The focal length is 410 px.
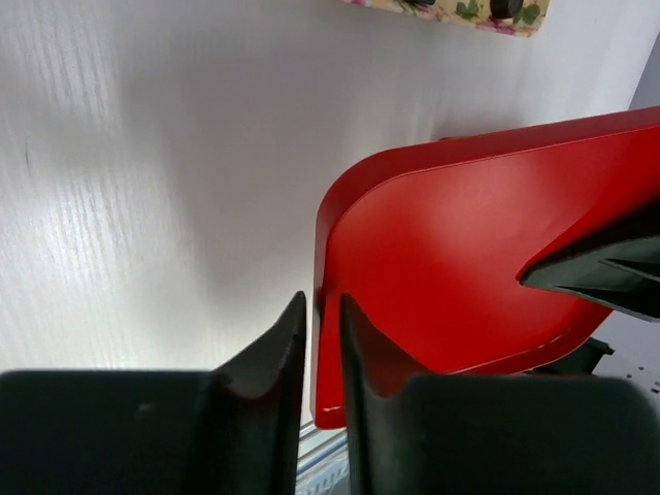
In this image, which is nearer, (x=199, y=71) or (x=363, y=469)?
(x=363, y=469)

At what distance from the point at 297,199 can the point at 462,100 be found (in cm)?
18.4

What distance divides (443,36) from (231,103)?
184 mm

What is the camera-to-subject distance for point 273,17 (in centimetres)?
21.5

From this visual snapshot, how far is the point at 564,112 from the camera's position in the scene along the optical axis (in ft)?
1.636

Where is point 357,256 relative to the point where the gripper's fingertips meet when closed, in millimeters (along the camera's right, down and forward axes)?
(13, -16, 2)

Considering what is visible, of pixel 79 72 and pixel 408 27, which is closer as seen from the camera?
pixel 79 72

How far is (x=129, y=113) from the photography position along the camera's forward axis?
189mm

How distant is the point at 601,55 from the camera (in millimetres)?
503

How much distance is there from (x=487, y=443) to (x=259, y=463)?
4.0 centimetres

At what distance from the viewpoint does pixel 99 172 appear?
0.626ft

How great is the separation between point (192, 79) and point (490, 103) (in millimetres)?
291

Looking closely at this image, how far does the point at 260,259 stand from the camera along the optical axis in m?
0.275

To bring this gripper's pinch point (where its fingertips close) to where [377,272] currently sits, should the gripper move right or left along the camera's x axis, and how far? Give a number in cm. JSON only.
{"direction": "right", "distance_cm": 2.2}

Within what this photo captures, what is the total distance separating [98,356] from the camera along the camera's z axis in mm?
227

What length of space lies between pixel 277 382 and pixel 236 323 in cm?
22.5

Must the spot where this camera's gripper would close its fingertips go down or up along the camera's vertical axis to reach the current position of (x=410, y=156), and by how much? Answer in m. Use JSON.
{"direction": "up", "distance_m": 0.046}

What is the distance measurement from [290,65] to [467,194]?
141 millimetres

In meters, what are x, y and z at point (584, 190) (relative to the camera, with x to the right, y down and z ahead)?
(0.106, -0.025, 0.168)

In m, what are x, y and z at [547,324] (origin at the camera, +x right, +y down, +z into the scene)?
(0.138, 0.048, 0.257)

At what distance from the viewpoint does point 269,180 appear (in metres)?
0.255

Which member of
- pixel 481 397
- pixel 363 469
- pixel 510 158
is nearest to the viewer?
pixel 481 397

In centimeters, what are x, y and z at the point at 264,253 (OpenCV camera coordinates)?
(-4.5, 0.2, 27.5)

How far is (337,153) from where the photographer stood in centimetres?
28.3

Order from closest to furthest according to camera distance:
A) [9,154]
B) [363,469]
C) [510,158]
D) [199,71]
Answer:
1. [363,469]
2. [510,158]
3. [9,154]
4. [199,71]

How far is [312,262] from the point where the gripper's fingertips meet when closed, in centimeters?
16.1

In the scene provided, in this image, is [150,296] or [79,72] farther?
[150,296]
